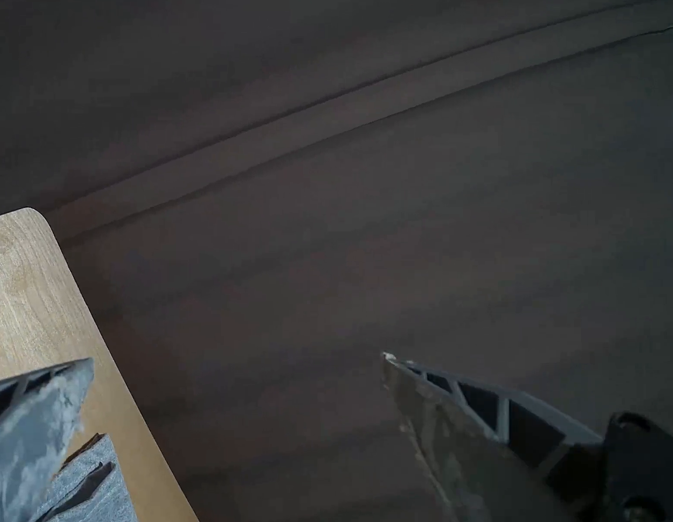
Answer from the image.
depth at the spot at pixel x=400, y=75 - 75.2 centimetres
the spot at pixel x=260, y=1 depth (from camera) - 68.1 centimetres
the spot at pixel x=628, y=171 distance from viewpoint - 87.2 centimetres
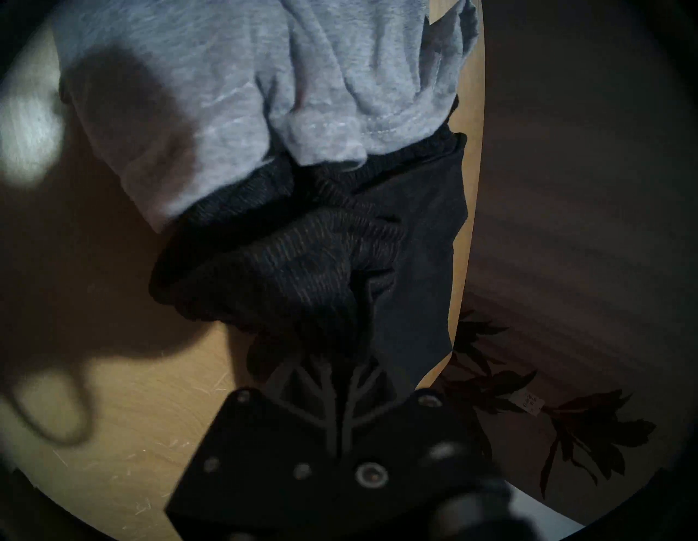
depth at the light grey shorts @ x=264, y=83 - 7.1 centimetres
the spot at pixel x=118, y=485 depth (from camera) - 13.2 centimetres
the spot at pixel x=519, y=102 distance from viewpoint - 62.0 centimetres
